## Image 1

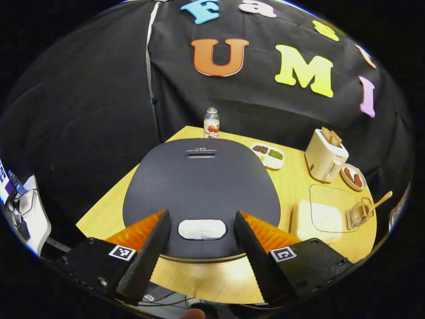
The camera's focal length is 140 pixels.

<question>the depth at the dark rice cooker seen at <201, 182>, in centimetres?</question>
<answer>19.6</answer>
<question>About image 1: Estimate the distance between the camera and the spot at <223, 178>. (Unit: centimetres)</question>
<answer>20.3</answer>
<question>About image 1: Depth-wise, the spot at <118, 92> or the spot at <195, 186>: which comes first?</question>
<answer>spot at <195, 186></answer>
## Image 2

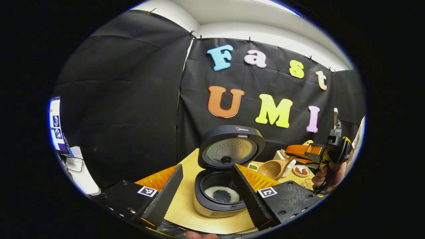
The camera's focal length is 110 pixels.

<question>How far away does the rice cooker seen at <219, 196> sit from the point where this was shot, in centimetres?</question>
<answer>33.5</answer>
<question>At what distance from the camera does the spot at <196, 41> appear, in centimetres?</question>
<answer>88.2</answer>
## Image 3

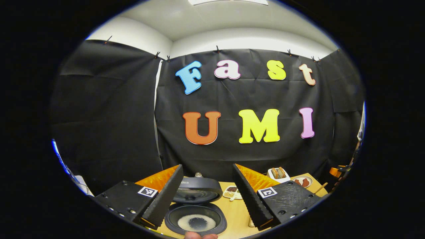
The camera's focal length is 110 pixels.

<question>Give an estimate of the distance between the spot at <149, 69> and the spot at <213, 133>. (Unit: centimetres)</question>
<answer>93.2</answer>
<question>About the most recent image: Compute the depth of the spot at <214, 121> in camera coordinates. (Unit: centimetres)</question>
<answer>82.4</answer>
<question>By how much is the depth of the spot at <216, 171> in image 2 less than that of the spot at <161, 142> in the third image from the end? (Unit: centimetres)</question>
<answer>61.9</answer>
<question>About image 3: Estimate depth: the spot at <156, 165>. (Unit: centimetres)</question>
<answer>80.2</answer>
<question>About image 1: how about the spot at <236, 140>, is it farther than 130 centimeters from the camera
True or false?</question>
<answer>false</answer>
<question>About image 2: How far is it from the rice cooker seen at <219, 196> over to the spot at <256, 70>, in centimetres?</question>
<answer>107.5</answer>
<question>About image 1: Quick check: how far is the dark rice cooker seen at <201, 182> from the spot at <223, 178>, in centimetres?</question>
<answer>3.3</answer>
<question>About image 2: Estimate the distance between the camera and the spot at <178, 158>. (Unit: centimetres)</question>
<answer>104.7</answer>
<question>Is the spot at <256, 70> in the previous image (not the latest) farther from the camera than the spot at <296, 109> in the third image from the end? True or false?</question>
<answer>true</answer>
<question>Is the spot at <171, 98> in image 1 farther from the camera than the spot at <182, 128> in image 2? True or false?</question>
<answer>false</answer>
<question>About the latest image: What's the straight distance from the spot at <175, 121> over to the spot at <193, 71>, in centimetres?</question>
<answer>55.7</answer>
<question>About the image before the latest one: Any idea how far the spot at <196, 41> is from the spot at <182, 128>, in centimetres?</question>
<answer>112.9</answer>
